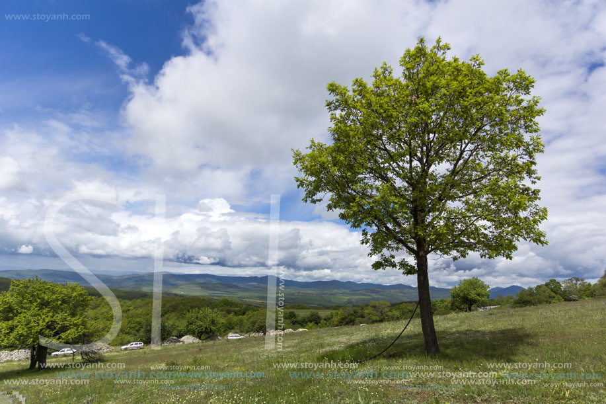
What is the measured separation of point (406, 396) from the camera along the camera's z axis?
26.3 ft

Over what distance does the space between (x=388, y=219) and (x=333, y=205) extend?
3002 mm

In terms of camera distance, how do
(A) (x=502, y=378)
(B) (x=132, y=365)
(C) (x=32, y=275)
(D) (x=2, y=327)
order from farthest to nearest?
(C) (x=32, y=275), (D) (x=2, y=327), (B) (x=132, y=365), (A) (x=502, y=378)

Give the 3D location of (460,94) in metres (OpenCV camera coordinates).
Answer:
(7.29, -4.94, 12.27)

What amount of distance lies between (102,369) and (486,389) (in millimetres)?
29006

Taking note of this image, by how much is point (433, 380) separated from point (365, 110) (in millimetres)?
11603

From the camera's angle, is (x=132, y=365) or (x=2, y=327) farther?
(x=2, y=327)

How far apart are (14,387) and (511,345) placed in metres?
31.3

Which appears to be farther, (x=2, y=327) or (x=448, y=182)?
(x=2, y=327)

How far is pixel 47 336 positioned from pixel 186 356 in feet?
67.2

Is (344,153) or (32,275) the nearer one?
(344,153)

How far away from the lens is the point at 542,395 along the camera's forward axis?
737 cm

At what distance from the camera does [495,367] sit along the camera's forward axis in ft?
32.6

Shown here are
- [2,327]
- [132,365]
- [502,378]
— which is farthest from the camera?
[2,327]

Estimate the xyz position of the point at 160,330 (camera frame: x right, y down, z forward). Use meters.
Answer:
(-38.52, 34.60, 71.69)

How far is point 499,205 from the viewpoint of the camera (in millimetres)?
11312

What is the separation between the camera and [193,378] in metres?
14.0

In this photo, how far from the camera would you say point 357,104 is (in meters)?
13.5

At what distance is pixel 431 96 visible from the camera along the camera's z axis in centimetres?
1286

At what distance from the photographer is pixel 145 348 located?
5994 centimetres

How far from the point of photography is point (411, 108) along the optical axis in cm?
1291

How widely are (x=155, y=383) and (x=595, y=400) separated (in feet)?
56.7

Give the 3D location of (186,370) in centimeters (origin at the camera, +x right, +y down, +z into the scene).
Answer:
(-729, 1050, 1655)
